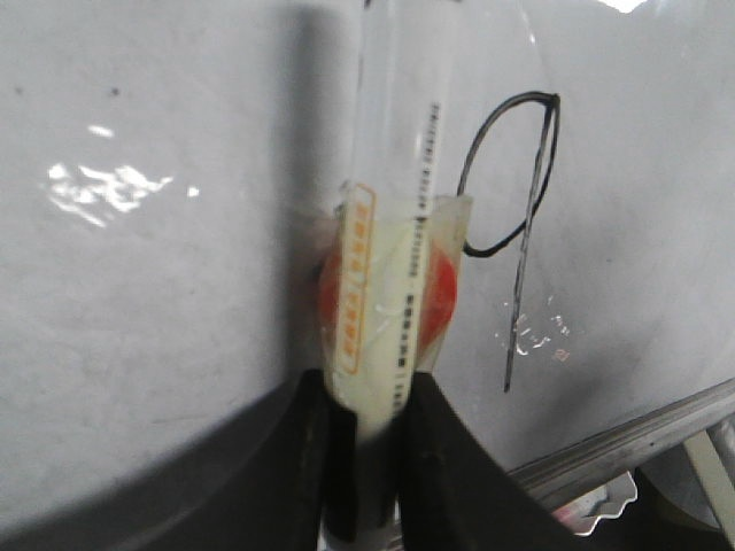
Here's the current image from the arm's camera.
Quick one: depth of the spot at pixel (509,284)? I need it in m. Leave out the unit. 0.165
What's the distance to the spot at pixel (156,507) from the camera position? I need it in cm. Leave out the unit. 11.3
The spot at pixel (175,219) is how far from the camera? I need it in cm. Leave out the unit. 10.1
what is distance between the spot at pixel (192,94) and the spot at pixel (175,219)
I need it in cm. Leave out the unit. 2.2
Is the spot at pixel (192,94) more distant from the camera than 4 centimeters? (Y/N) Y
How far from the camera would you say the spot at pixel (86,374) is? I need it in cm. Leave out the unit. 9.9
